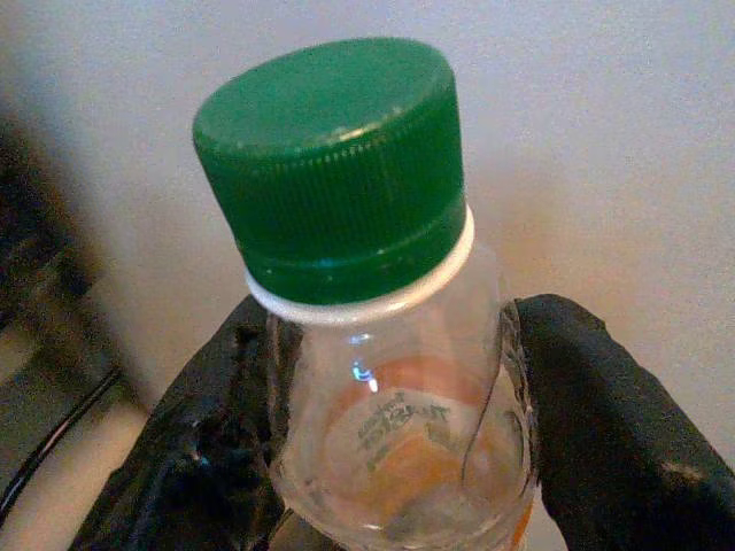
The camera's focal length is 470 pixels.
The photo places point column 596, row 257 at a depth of 8 inches.
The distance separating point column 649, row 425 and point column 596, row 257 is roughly 7 inches.
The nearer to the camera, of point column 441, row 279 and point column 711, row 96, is point column 441, row 279.
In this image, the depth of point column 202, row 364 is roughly 3 inches.
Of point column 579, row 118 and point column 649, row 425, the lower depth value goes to point column 649, row 425.
